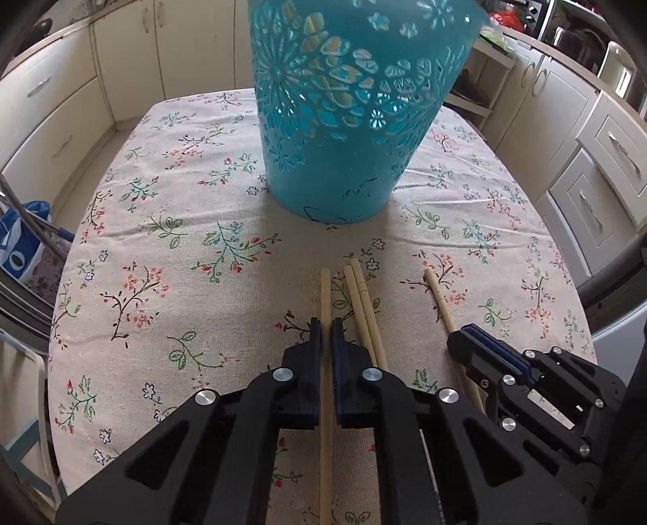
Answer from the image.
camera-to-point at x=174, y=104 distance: 24.6cm
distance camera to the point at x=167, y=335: 11.6cm
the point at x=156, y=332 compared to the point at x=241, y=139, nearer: The point at x=156, y=332
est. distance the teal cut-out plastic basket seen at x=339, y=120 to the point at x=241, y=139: 15.4cm
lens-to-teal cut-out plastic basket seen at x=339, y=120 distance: 10.0cm
